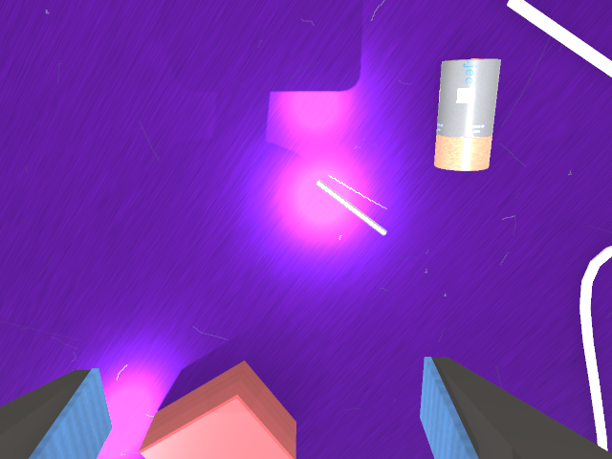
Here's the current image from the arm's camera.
Camera-wise, the battery located at (466, 114) or the block located at (223, 422), which is closer?
the battery

Measured from the camera, is point (273, 377) farther than point (284, 116)? Reply YES or NO.
YES

How far away does point (328, 220) sit from the point where this was shot in mm?
~240 mm

What's the z-distance of point (143, 63) from the camera in mm?
~213 mm

Point (409, 254) — depth in mm?
~247 mm

What is the distance between the camera and point (105, 377) in mm?
~271 mm

How far into the scene is point (275, 181), counting from the camera in mm?
~232 mm

Any idea how far the battery located at (466, 114) is from the block located at (223, 422) in mm?
~206 mm

